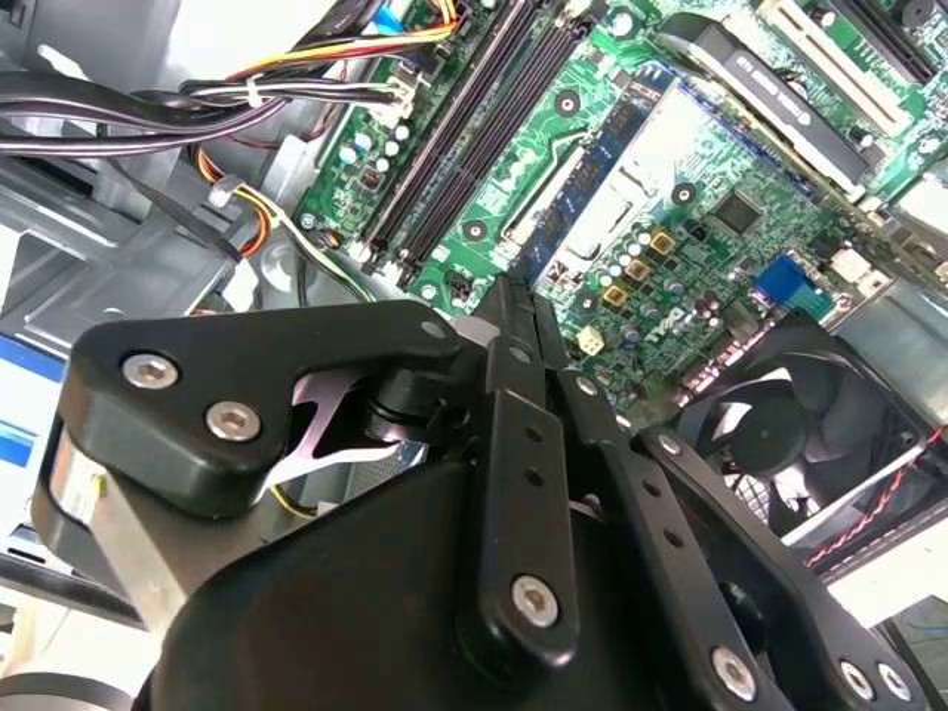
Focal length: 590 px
the fan aperture needed - 6.2 centimetres
depth of the fan - 24.0 centimetres
